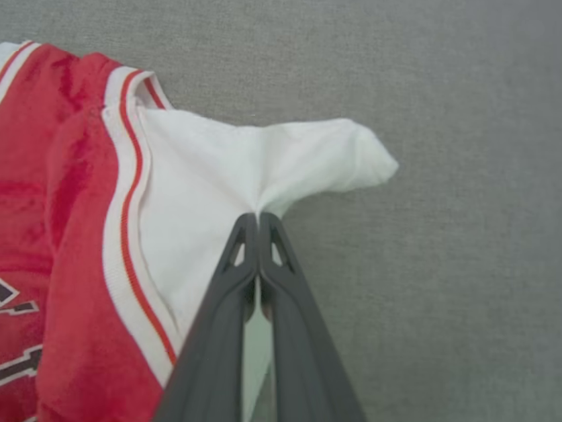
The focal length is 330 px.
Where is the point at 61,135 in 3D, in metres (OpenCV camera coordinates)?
(-0.118, -0.041, 0.165)

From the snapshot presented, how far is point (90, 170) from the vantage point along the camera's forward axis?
16.0cm

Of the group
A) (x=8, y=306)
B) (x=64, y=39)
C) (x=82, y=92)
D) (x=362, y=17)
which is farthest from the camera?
(x=362, y=17)

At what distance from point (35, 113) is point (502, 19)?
33.0cm

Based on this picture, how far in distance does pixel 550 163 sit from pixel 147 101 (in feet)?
0.831

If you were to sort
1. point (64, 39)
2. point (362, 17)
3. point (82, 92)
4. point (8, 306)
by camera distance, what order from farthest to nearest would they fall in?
1. point (362, 17)
2. point (64, 39)
3. point (82, 92)
4. point (8, 306)

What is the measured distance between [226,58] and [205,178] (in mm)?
103

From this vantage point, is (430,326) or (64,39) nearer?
(430,326)

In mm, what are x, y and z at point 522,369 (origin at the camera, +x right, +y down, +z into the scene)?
(126, 83, 178)

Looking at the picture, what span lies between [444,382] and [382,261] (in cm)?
6.6

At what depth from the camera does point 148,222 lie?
0.148 m

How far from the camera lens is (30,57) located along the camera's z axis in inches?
7.01

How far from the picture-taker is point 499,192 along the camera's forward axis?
20.4 centimetres

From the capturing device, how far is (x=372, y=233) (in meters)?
0.186

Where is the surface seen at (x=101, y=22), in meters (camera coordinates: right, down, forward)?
(-0.123, -0.129, 0.209)

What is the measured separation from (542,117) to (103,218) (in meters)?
0.278

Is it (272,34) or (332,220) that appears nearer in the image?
(332,220)

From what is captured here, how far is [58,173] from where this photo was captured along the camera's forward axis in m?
0.157

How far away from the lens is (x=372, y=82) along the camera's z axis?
216 mm

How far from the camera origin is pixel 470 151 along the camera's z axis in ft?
0.688

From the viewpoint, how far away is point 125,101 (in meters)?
0.171
